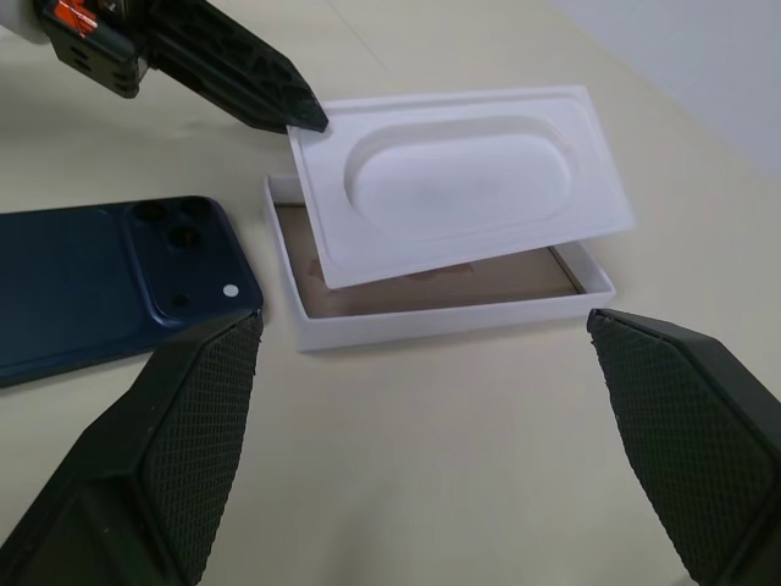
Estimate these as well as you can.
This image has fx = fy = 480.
Can you work out the 3D position of the phone relative to the camera? Please use x forward, y right, z up and give the numbers in centimeters. -> [18.8, -11.1, 0.4]
The camera defines the axes x forward, y right, z up. What's the position of the lid relative to it in centimeters? -> [21.7, 1.6, 4.9]
